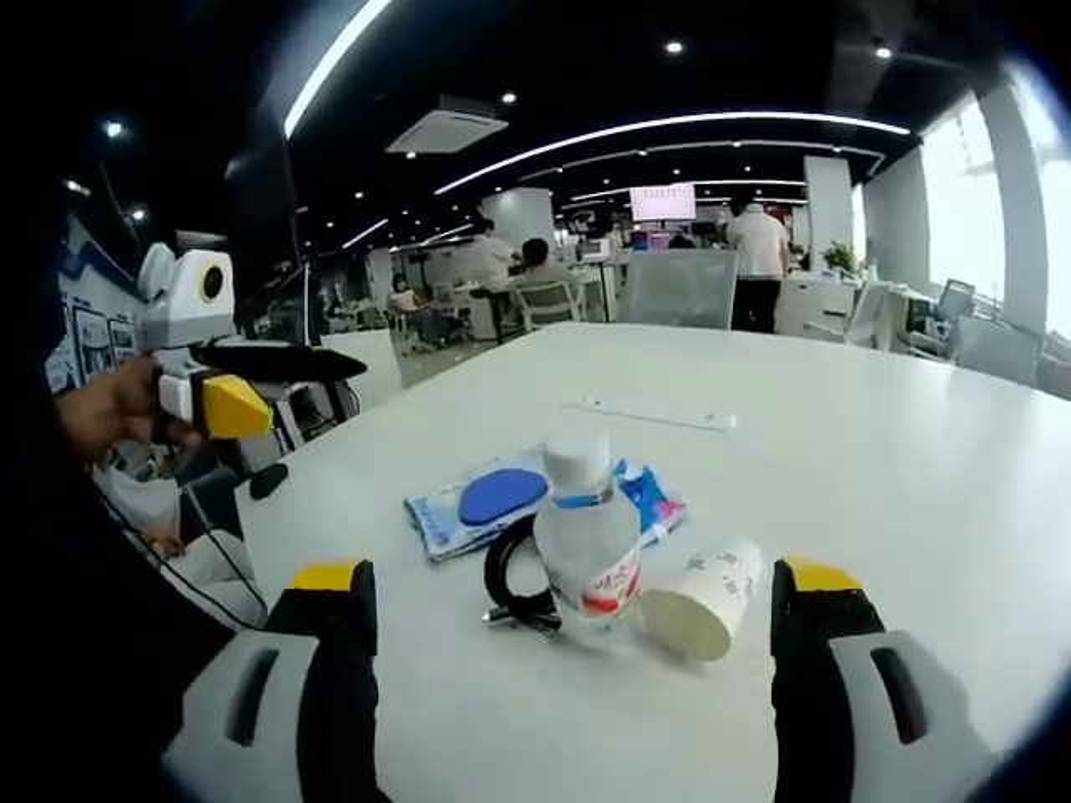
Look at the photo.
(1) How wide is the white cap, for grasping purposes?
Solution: 1.2 inches
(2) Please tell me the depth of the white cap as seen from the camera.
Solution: 6.5 inches
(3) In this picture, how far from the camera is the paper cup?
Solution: 7.6 inches
